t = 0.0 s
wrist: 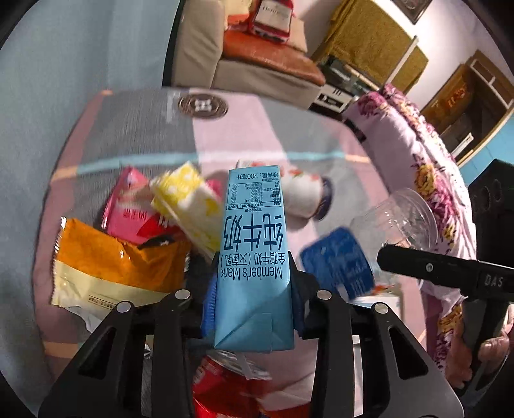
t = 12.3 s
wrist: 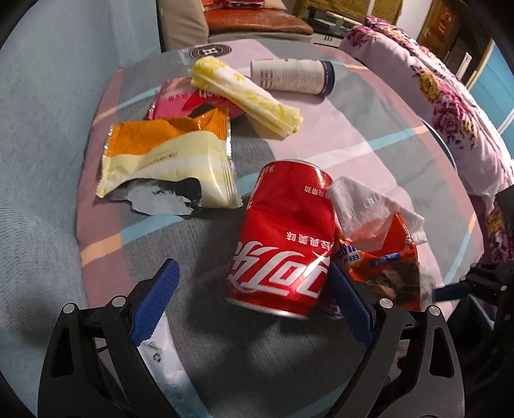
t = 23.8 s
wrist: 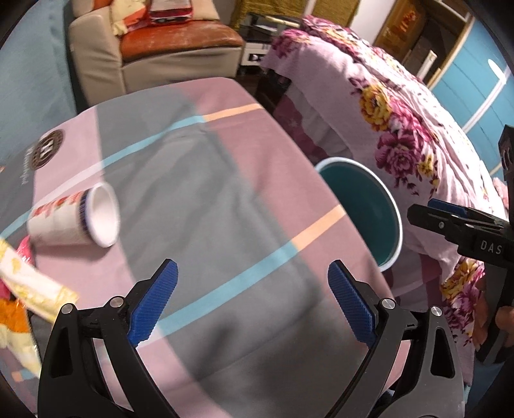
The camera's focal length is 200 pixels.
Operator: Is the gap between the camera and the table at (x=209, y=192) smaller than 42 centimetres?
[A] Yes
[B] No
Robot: A
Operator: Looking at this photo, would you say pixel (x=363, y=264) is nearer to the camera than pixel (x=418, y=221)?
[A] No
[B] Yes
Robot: A
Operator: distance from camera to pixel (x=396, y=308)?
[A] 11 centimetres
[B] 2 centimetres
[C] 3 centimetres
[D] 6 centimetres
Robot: D
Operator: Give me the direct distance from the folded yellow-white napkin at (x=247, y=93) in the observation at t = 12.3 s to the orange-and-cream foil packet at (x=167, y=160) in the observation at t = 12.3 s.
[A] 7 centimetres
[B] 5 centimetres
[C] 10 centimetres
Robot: C
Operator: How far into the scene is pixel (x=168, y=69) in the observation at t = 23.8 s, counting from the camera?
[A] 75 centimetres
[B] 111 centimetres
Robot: A
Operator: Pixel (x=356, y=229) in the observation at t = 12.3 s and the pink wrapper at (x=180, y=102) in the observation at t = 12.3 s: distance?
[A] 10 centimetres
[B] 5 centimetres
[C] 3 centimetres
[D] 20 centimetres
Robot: D
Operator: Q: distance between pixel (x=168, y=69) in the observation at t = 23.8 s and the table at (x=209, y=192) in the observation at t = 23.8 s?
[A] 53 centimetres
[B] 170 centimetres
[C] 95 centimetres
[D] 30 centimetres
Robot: C
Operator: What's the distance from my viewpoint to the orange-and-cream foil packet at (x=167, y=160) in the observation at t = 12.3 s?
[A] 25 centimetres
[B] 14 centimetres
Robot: B
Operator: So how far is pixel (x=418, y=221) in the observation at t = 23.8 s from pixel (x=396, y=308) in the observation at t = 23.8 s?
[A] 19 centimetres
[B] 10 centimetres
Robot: B
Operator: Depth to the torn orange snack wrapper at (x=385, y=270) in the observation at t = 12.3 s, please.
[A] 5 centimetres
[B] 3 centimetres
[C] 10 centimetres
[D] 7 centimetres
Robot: C
